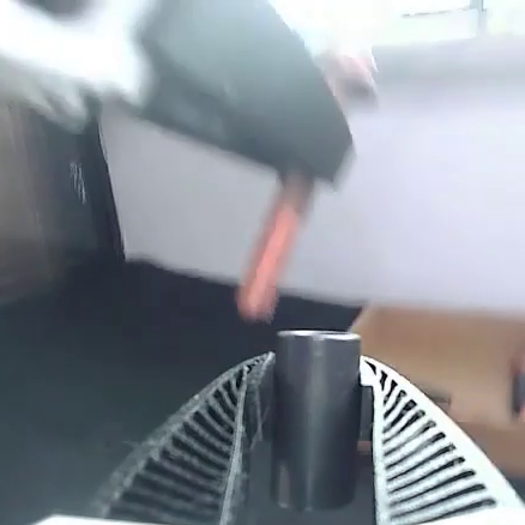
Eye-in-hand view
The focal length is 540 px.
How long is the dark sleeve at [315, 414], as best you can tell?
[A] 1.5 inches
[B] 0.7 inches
A
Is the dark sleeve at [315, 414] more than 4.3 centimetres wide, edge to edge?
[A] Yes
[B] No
B
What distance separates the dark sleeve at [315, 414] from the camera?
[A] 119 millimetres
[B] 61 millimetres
A
